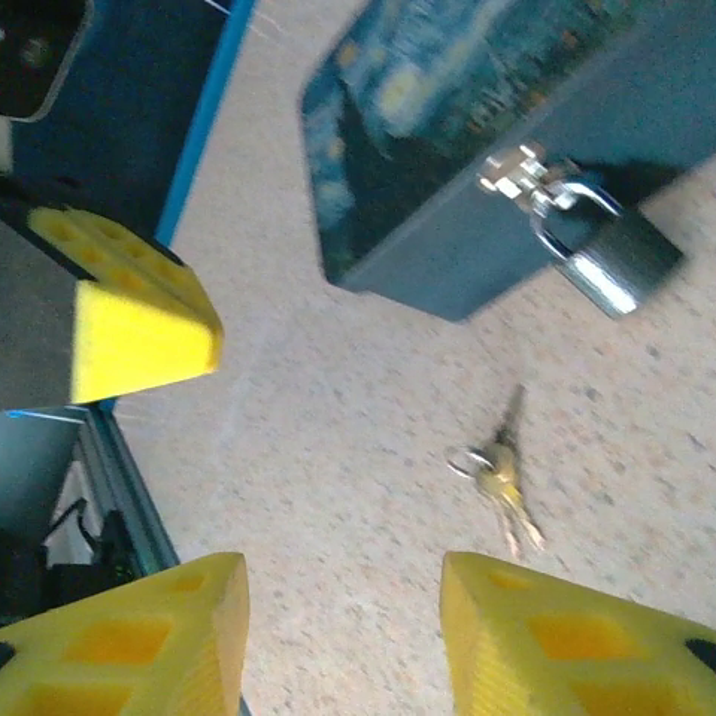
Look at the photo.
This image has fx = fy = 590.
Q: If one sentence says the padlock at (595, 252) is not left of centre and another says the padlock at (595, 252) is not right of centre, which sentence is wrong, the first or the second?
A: the second
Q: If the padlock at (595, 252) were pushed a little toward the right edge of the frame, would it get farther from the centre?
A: yes
